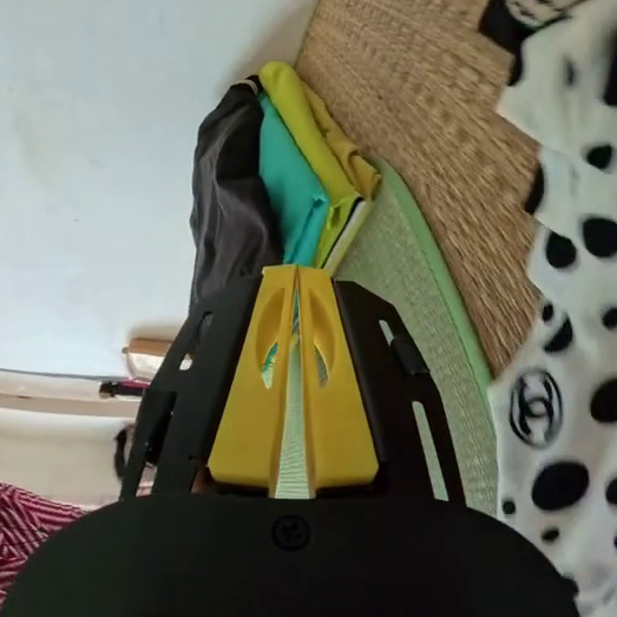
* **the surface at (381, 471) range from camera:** 2.6 in
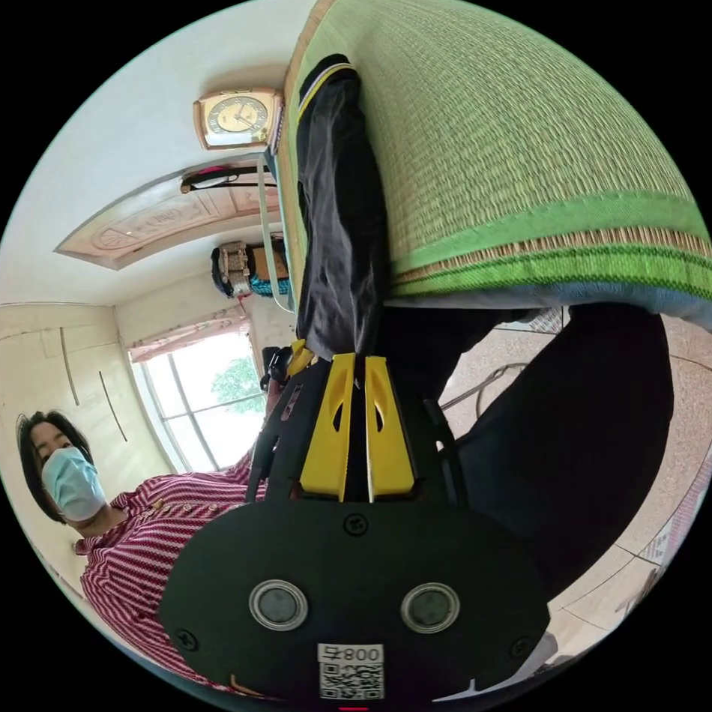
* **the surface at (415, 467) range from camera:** 2.5 in
